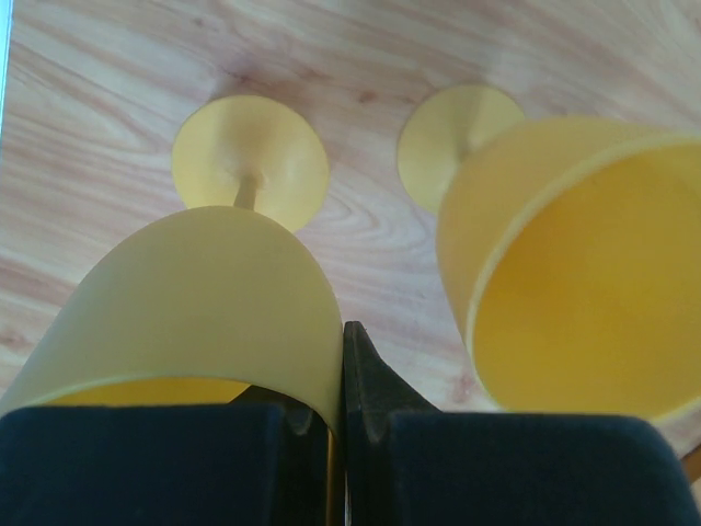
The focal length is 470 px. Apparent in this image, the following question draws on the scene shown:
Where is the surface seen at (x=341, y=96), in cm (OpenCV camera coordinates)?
(-0.5, -8.7, 24.8)

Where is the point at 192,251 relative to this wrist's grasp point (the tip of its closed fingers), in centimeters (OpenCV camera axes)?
(-3.2, -2.3, -4.1)

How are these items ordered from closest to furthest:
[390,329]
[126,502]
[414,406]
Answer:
[126,502]
[414,406]
[390,329]

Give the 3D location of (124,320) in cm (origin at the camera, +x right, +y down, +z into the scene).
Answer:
(-4.4, 1.1, 9.0)

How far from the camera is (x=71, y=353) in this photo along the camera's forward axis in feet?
0.279

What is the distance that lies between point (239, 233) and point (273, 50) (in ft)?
0.514

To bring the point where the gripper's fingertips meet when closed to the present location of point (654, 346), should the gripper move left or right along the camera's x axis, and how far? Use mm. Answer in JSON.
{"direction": "right", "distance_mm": 94}

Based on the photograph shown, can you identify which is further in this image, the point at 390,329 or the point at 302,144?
the point at 390,329

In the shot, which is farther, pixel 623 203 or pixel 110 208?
pixel 110 208

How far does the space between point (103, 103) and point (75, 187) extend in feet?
0.173

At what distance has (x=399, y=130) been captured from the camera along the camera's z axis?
257mm

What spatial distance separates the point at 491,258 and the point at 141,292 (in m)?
0.076

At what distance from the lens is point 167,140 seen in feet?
0.836

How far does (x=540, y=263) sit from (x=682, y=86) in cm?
15.8

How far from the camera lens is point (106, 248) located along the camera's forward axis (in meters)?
0.281

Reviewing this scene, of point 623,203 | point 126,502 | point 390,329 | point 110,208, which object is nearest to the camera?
point 126,502

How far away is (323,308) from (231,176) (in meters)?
0.126

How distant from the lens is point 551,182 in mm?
104

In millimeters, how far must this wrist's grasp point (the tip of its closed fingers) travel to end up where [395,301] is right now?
158

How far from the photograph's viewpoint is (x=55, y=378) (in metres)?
0.080

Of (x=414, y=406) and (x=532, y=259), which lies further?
(x=532, y=259)

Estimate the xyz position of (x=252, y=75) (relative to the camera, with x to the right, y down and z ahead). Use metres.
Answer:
(-0.051, -0.097, 0.242)

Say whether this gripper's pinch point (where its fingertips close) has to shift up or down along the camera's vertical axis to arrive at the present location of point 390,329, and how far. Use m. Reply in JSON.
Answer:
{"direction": "down", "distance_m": 0.024}

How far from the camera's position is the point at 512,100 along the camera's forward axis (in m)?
0.251

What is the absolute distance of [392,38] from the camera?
0.779 ft

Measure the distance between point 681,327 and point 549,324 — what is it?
0.037 meters

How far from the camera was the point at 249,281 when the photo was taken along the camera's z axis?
0.342 ft
